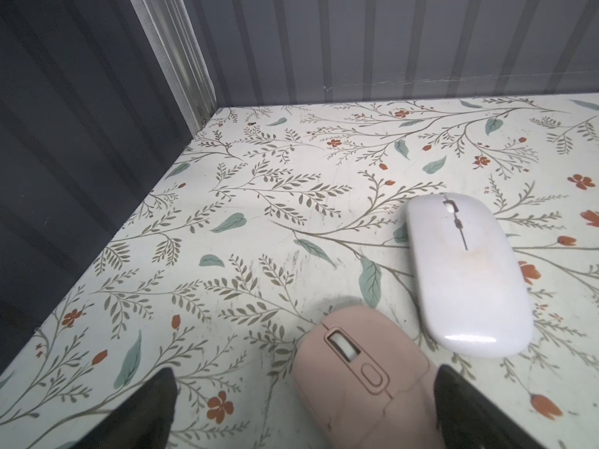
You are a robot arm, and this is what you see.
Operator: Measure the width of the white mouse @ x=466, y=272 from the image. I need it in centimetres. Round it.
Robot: Probably around 6 cm.
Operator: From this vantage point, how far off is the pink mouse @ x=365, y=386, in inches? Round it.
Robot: That's 4 in.
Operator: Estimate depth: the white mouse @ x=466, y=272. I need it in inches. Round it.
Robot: The depth is 6 in.
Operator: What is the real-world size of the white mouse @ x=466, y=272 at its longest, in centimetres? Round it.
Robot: It's 10 cm long.
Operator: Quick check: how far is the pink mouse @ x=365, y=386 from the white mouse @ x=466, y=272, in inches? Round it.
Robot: Somewhere around 3 in.
